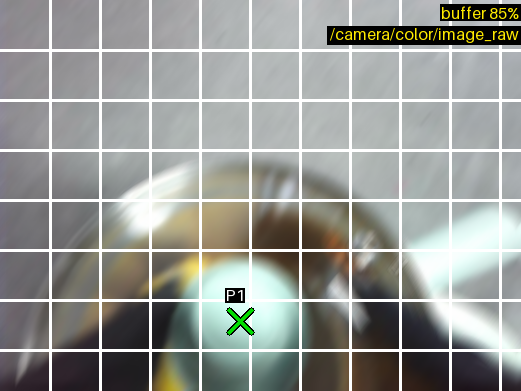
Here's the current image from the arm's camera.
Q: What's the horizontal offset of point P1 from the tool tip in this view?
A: 0.8 cm left
